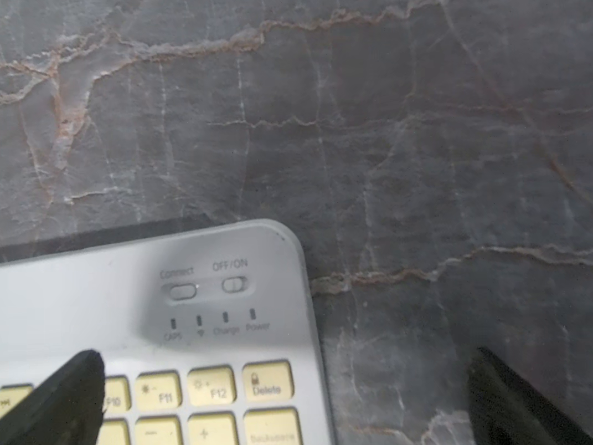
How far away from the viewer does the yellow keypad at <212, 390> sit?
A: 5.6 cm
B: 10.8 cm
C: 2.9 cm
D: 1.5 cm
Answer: B
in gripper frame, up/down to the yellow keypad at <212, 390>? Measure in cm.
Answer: down 1.4 cm
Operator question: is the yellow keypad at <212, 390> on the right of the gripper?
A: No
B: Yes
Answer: A
